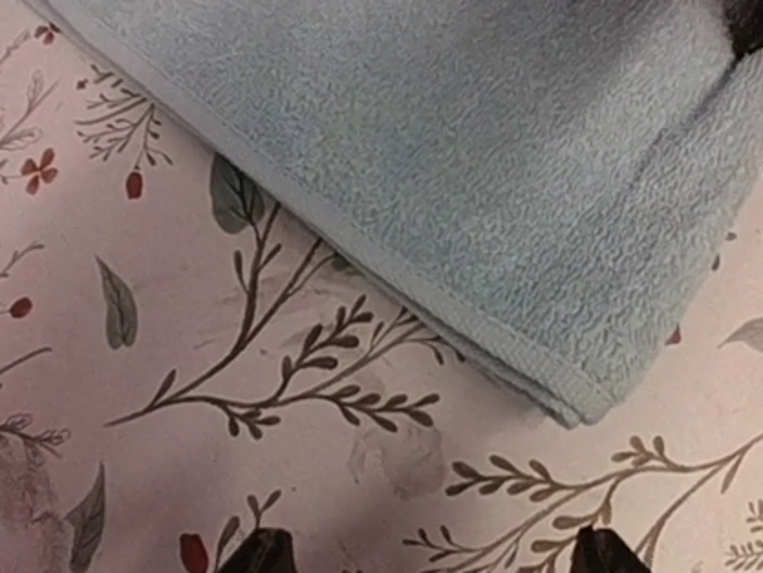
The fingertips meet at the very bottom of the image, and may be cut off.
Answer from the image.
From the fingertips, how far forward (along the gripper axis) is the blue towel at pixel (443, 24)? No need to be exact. About 4 inches.
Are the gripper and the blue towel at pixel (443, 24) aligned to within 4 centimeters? No
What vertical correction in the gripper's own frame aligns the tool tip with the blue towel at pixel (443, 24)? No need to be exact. Up by 3 inches.
